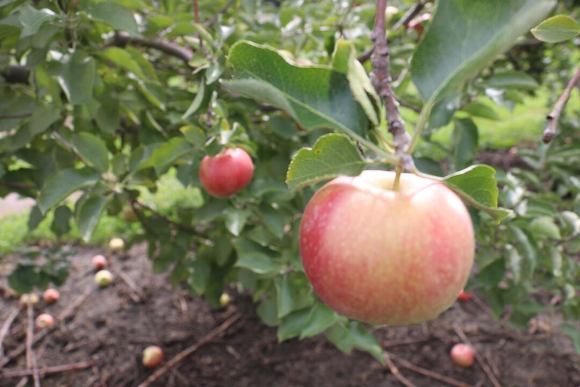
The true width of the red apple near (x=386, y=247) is 7.5cm.
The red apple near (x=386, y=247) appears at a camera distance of 25.8cm.
